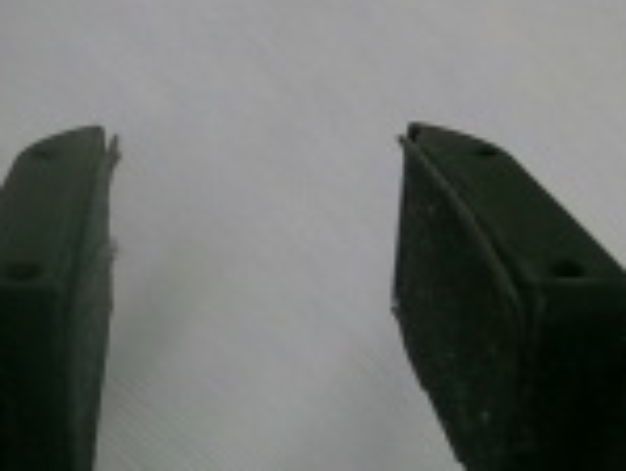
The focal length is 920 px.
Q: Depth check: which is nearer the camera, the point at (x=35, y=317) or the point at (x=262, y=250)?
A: the point at (x=35, y=317)
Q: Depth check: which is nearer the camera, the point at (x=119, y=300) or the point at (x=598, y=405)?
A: the point at (x=598, y=405)
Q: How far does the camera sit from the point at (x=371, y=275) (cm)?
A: 18.7 centimetres
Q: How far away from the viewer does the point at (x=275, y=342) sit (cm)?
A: 17.0 centimetres
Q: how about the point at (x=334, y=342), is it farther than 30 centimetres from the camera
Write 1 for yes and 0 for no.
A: 0
